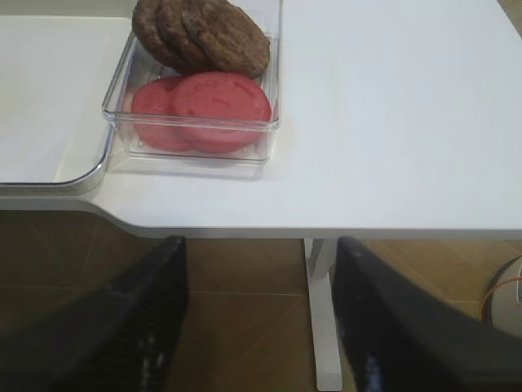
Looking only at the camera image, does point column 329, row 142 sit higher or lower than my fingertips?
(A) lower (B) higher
(B)
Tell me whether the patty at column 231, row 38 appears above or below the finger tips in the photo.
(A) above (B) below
(A)
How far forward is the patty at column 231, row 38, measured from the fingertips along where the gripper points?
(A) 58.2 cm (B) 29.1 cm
(B)
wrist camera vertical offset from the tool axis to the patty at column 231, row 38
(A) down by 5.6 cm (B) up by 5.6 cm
(B)
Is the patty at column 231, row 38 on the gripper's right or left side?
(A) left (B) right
(A)
